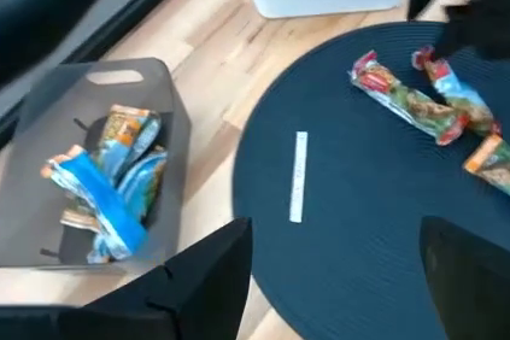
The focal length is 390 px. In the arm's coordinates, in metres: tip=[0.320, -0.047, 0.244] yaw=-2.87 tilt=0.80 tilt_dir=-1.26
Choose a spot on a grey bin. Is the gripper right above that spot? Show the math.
Grey bin: pixel (95, 164)
Spot straight below the gripper: (329, 318)
Error right in the picture ~ -0.215 m
Error up in the picture ~ 0.134 m
Picture right, in the arm's axes = (cos(yaw), sin(yaw)) = (cos(-2.87), sin(-2.87)) = (-0.963, -0.268)
Picture up, in the arm's axes = (-sin(yaw), cos(yaw)) = (0.268, -0.963)
Move = error right * picture right + error up * picture up = -0.215 * (-0.963, -0.268) + 0.134 * (0.268, -0.963) = (0.243, -0.071) m
Target = tip + move = (0.320, -0.047) + (0.243, -0.071) = (0.563, -0.118) m
Length of the move = sqrt(0.243**2 + (-0.071)**2) = 0.253 m
Lined up (within 0.02 m)? 0.253 >= 0.02, so no
